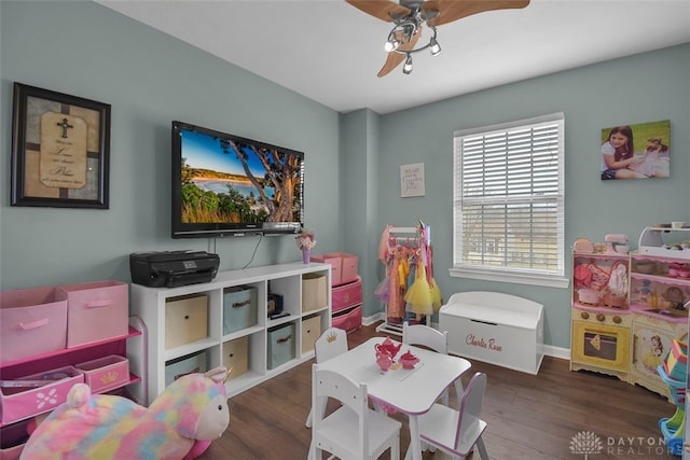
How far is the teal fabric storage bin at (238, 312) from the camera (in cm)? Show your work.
Opposite edges: (238, 286), (238, 331)
Actual size ≈ 34.2 cm
Apparent size = 331 − 286 = 45 px
Focal length ≈ 320 px
Depth = focal length × actual size ÷ apparent size = 320 × 34.2 ÷ 45 = 243.2 cm
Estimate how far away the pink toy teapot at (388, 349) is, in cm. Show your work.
Opposite edges: (374, 346), (402, 346)
Actual size ≈ 14.3 cm
Apparent size = 402 − 374 = 28 px
Depth = focal length × actual size ÷ apparent size = 320 × 14.3 ÷ 28 = 163.4 cm
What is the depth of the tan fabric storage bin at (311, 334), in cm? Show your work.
Opposite edges: (312, 314), (312, 351)
Actual size ≈ 33.8 cm
Apparent size = 351 − 314 = 37 px
Depth = focal length × actual size ÷ apparent size = 320 × 33.8 ÷ 37 = 292.3 cm
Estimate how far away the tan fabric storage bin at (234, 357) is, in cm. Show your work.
Opposite edges: (236, 338), (236, 377)
Actual size ≈ 30.7 cm
Apparent size = 377 − 338 = 39 px
Depth = focal length × actual size ÷ apparent size = 320 × 30.7 ÷ 39 = 251.9 cm
